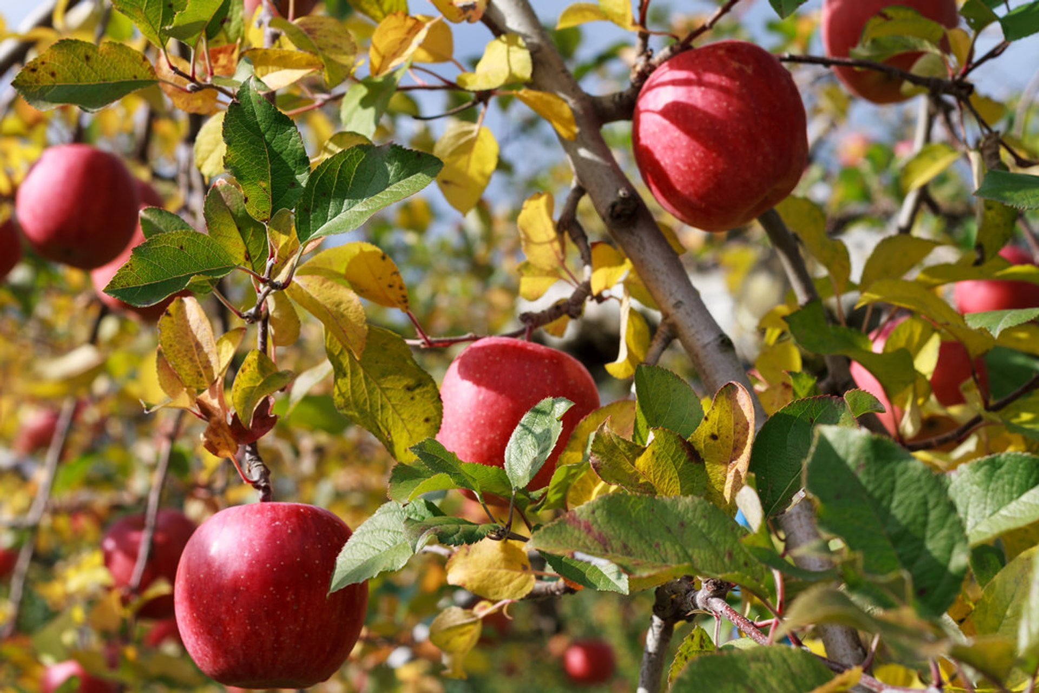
### Find out if the point at (690, 205) is farther than 300 mm from the camera
A. No
B. Yes
B

### Could you estimate how far the green leaf seen at (656, 537) is from the camera?
A. 127 mm
B. 221 mm
C. 73 mm
D. 385 mm
D

### Next, the distance between the green leaf seen at (656, 537) and the point at (252, 199).
A. 49 mm
B. 135 mm
C. 81 mm
D. 224 mm
D

